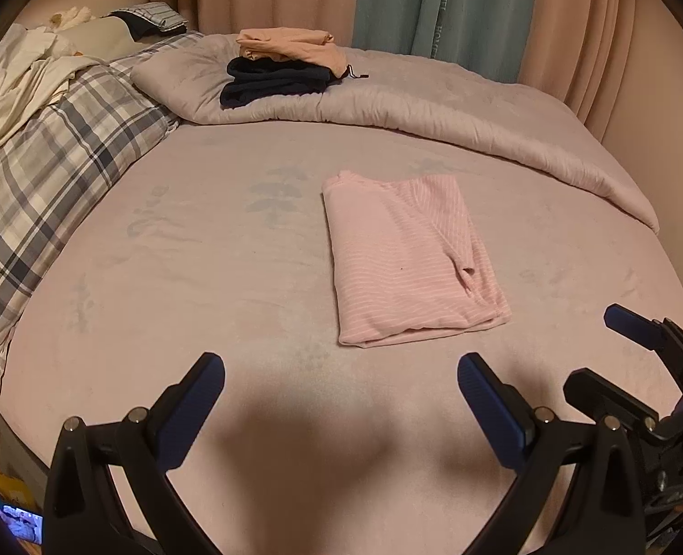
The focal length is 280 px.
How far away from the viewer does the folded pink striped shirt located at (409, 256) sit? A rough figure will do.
31 cm

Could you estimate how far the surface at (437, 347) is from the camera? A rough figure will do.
27 cm

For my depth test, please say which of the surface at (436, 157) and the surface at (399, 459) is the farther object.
the surface at (436, 157)

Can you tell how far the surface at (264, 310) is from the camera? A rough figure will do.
28 cm

